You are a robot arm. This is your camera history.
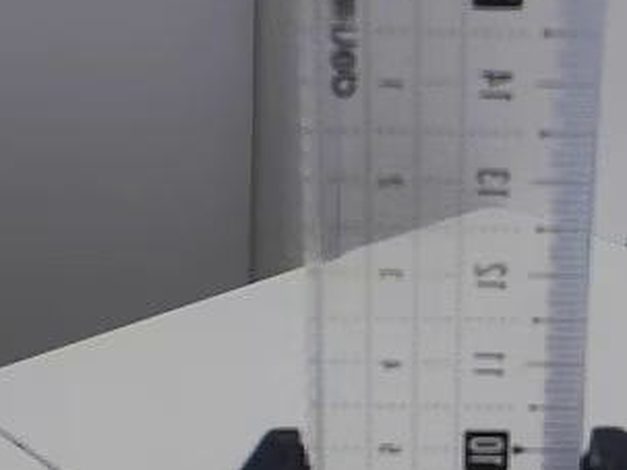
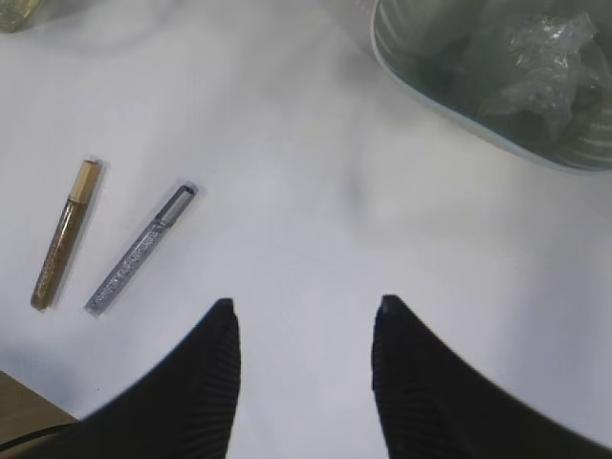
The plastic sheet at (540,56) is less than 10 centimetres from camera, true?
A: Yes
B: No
B: No
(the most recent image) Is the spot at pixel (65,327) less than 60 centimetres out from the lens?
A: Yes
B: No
A: Yes
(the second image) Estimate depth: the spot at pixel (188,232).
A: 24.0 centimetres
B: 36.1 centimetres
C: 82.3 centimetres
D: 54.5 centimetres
B: 36.1 centimetres
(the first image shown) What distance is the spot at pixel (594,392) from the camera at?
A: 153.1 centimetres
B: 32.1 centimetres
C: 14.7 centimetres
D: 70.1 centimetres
D: 70.1 centimetres
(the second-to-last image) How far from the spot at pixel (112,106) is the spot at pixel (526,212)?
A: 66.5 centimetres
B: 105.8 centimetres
B: 105.8 centimetres
